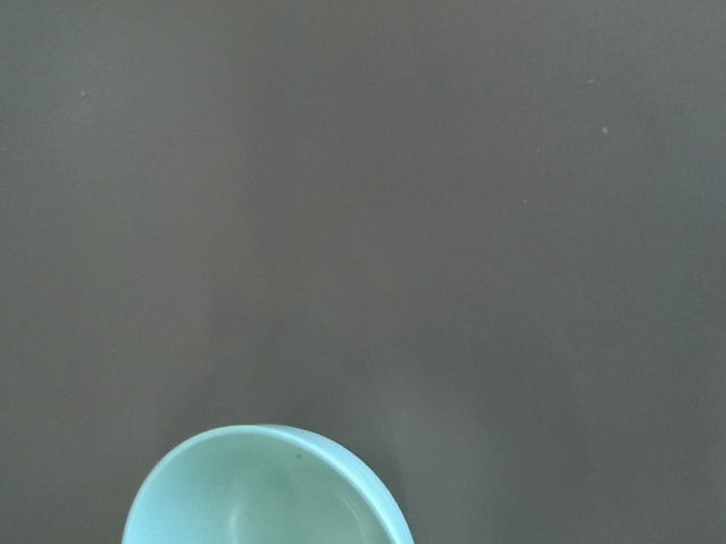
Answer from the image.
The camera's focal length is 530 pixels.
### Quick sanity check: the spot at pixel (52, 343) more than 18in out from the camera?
no

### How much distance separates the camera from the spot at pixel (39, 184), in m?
0.323m

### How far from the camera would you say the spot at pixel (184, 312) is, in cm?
28.2cm

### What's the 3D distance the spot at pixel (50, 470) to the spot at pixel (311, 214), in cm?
22.2cm

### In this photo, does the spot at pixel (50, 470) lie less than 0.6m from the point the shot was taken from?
yes

